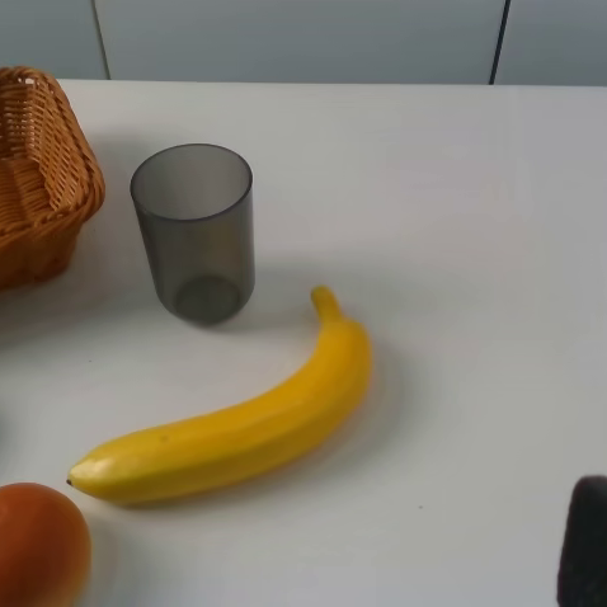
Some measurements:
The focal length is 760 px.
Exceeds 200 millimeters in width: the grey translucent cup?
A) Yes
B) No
B) No
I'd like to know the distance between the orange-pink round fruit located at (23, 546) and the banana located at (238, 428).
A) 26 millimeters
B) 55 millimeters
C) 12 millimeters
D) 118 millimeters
D) 118 millimeters
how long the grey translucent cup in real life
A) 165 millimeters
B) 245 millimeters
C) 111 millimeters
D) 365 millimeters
C) 111 millimeters
